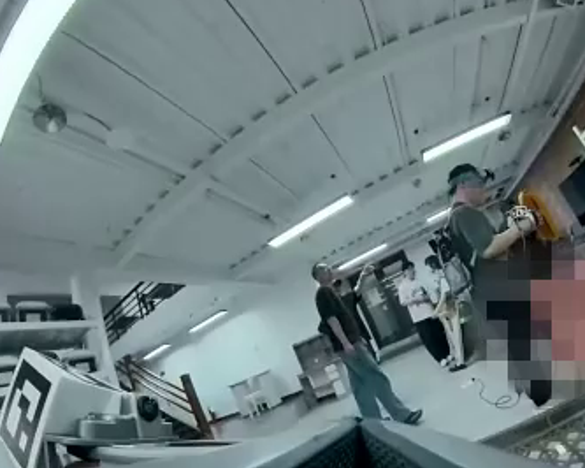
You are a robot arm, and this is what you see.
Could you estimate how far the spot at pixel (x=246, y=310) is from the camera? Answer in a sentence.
The z-distance from the camera to the spot at pixel (x=246, y=310) is 5.07 meters.
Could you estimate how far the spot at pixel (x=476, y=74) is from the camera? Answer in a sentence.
The z-distance from the camera to the spot at pixel (x=476, y=74) is 2.33 meters.
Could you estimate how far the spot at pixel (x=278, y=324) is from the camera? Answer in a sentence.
The z-distance from the camera to the spot at pixel (x=278, y=324) is 4.82 meters.
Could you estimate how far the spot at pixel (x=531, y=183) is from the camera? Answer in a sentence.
The z-distance from the camera to the spot at pixel (x=531, y=183) is 4.20 meters.
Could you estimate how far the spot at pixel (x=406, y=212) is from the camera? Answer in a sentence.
The z-distance from the camera to the spot at pixel (x=406, y=212) is 4.92 meters.
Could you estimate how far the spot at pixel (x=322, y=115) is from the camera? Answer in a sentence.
The z-distance from the camera to the spot at pixel (x=322, y=115) is 2.53 meters.
